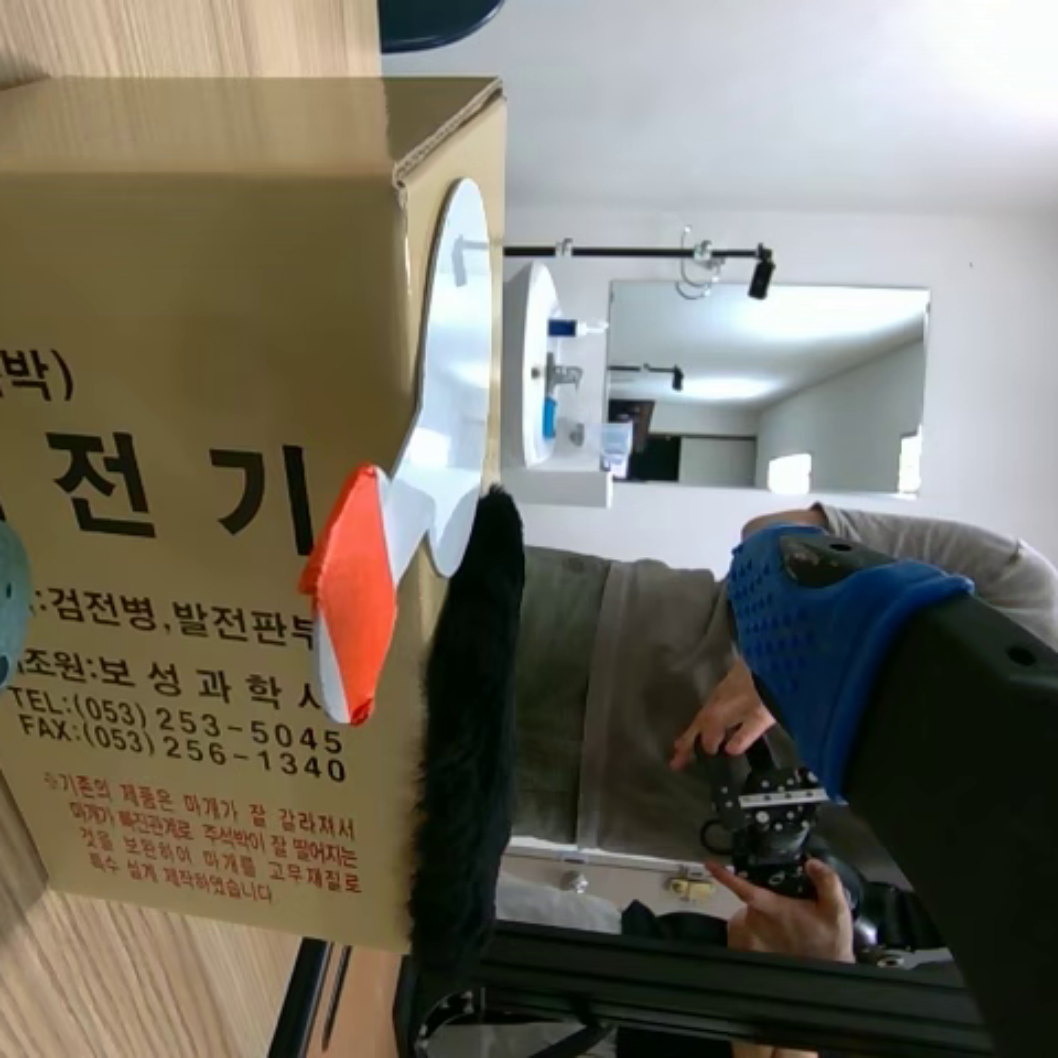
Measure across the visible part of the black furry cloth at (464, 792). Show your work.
Physical size ≈ 10.4 cm
Edges: (453, 978), (482, 498)
Size in pixels = √((482 - 453)² + (978 - 498)²) = 481 px
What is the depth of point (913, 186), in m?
2.094
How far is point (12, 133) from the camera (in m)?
0.134
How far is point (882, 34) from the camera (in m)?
1.507
